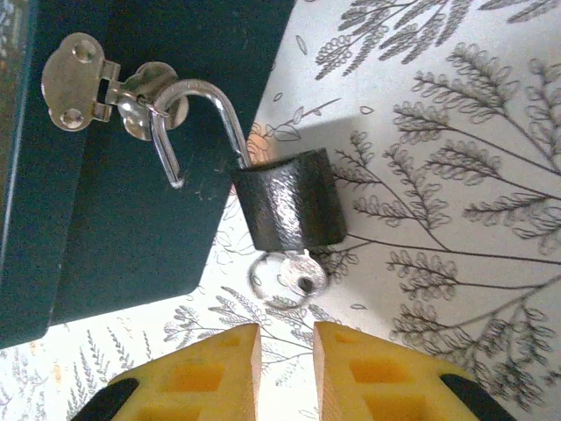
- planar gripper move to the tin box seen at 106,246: 5.9 centimeters left / 1.3 centimeters up.
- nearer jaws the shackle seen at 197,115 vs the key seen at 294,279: The key.
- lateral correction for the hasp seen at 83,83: Left.
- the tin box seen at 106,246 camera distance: 11.2 centimeters.
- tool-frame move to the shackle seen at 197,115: 2.9 centimeters left / 5.2 centimeters up / 4.7 centimeters forward.
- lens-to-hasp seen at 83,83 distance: 8.3 centimeters.
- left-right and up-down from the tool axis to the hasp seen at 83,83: 5.0 centimeters left / 6.5 centimeters up.
